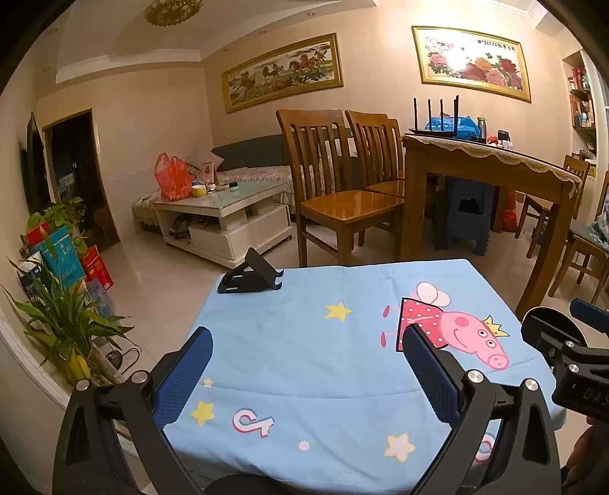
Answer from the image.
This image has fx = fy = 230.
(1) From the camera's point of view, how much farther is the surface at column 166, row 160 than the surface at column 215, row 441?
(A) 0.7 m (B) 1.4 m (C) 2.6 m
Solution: B
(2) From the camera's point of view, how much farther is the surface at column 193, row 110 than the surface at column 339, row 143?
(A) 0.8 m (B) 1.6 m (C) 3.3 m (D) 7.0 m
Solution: B
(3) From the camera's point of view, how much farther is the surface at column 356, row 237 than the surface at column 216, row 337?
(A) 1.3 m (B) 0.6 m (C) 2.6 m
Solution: A
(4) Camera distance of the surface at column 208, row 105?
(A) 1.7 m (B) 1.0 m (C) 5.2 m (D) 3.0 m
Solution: D
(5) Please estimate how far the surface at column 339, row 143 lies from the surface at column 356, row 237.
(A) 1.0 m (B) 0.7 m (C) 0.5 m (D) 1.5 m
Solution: B
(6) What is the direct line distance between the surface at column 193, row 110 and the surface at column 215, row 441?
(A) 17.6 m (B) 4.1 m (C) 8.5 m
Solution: B
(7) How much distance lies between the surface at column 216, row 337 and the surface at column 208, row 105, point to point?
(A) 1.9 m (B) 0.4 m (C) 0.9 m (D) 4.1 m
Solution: D
